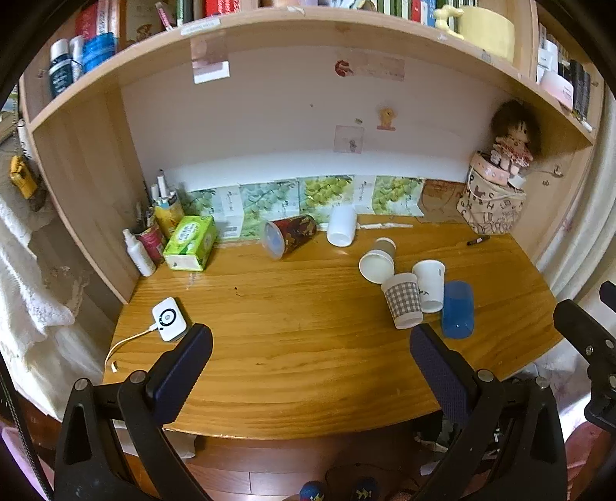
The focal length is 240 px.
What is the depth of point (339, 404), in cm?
31.0
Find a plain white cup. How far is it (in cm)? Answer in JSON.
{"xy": [343, 218], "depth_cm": 53.5}
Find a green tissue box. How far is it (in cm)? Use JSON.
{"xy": [187, 251], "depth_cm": 45.6}
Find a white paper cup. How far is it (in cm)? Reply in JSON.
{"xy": [431, 270], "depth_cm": 41.0}
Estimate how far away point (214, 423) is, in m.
0.280
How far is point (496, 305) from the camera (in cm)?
41.3
